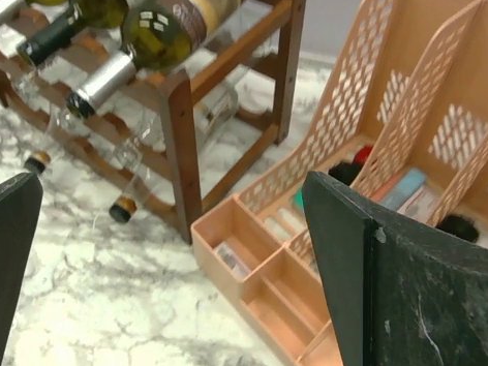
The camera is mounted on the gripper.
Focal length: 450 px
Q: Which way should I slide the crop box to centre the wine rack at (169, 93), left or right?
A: Left.
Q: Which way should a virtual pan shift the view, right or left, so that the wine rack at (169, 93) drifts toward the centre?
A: Left.
